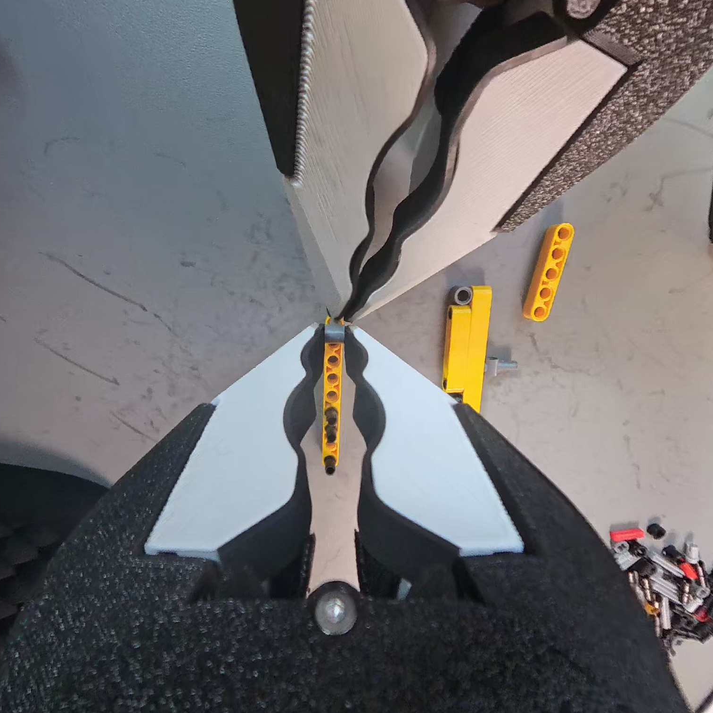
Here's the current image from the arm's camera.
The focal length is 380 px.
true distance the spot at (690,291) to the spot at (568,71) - 0.15 meters
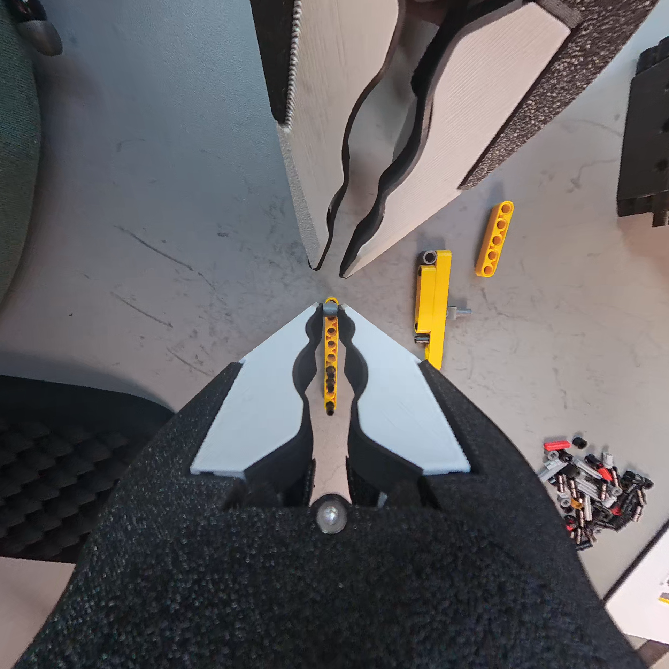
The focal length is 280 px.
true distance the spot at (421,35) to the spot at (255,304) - 0.16 meters
